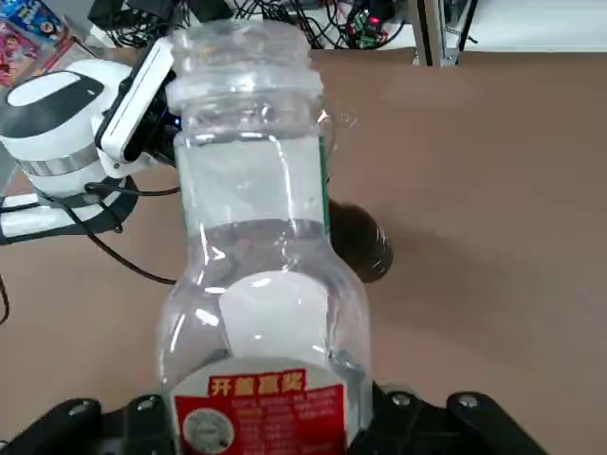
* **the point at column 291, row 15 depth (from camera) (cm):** 79
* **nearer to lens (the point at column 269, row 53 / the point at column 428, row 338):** point at column 269, row 53
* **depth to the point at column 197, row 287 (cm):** 11
